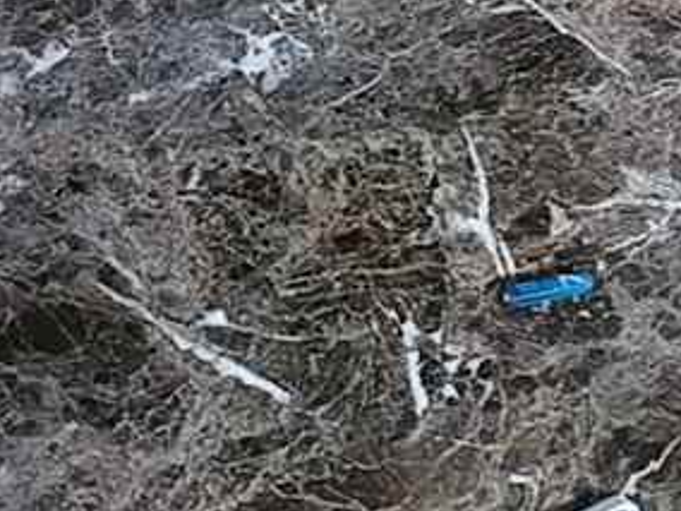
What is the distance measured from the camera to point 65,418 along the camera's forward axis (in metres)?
0.290

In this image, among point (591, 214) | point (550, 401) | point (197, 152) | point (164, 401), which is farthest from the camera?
point (591, 214)

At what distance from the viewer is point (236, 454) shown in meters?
0.306

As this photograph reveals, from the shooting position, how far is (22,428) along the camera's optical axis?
0.284 metres

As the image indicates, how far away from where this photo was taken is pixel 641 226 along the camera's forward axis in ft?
1.253

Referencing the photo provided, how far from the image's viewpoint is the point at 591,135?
38.5 cm

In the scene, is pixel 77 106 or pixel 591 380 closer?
pixel 77 106

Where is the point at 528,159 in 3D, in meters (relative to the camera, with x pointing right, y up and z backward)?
(0.087, 0.044, -0.372)

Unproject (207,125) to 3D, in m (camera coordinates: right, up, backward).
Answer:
(-0.054, 0.052, -0.329)

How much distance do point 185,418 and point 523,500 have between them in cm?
14.3

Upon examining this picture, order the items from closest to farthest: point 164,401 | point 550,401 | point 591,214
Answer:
point 164,401
point 550,401
point 591,214

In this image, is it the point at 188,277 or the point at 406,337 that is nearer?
the point at 188,277

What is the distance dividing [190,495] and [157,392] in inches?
1.58

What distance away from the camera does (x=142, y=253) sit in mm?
311

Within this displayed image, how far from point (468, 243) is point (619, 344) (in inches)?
3.44

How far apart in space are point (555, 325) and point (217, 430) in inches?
6.05

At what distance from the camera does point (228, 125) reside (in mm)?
332

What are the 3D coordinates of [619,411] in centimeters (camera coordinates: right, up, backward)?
(12.4, -7.3, -35.5)

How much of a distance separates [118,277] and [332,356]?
88mm

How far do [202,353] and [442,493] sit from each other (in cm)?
11.0

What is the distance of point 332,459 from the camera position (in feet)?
1.036

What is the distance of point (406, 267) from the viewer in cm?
34.1
